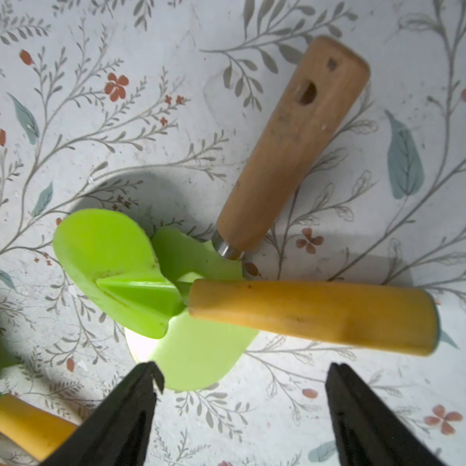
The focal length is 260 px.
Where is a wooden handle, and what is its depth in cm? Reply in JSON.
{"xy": [332, 73], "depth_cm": 8.5}
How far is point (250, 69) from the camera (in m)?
0.12
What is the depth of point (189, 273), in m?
0.14
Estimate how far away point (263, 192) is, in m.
0.11
